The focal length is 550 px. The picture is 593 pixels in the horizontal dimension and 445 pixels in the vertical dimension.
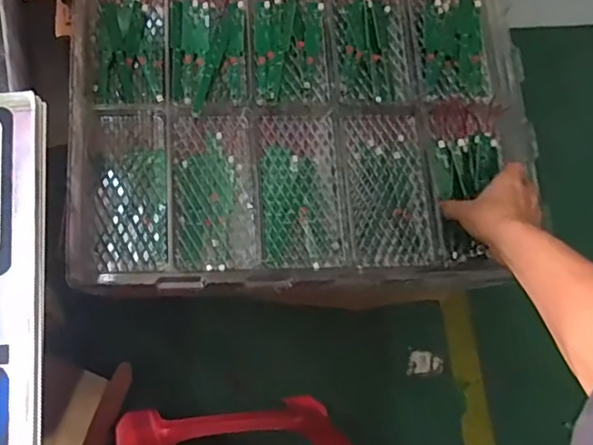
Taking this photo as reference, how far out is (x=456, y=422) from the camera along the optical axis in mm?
1150

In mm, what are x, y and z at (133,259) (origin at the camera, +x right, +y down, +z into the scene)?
(-195, 43, 633)

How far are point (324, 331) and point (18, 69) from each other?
2.542 ft

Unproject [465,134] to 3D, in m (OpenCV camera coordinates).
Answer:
(0.196, -0.110, 0.734)

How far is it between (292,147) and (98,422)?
616 mm

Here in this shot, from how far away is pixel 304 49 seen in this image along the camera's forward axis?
2.337 ft

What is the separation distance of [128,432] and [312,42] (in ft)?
2.273

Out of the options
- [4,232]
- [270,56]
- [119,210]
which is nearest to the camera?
[4,232]

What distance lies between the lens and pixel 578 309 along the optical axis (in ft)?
1.551

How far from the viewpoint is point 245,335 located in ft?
3.481

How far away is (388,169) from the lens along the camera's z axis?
0.714 m

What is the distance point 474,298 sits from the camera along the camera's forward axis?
1.168 metres

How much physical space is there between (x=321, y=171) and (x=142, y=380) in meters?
0.554

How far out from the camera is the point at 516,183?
644 mm

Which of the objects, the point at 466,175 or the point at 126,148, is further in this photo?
the point at 466,175

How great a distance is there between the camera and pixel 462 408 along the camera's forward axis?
115.4cm

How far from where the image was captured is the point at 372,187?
707 millimetres

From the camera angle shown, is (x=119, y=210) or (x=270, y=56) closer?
(x=119, y=210)

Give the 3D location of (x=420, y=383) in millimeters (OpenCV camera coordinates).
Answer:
(219, 302, 1149)

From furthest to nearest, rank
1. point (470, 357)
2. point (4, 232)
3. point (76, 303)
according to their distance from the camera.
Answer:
point (470, 357), point (76, 303), point (4, 232)

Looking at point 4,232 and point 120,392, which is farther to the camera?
point 120,392

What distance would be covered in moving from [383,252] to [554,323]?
230 mm

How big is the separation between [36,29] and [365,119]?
28.74 inches
